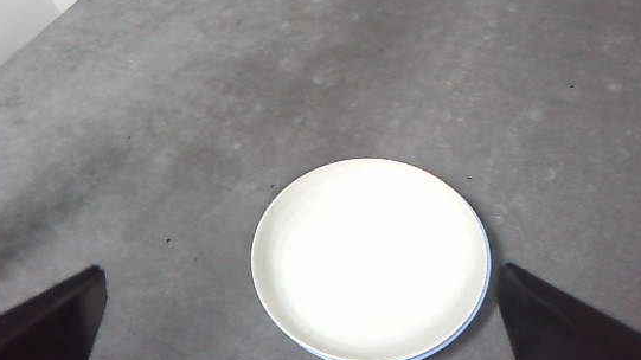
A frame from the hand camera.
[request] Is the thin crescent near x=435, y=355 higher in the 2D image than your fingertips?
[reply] No.
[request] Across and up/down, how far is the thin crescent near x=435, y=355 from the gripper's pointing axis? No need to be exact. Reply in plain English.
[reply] The gripper should go 107 millimeters right and 235 millimeters down.
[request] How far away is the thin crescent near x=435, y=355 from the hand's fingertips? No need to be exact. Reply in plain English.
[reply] It measures 352 millimeters.
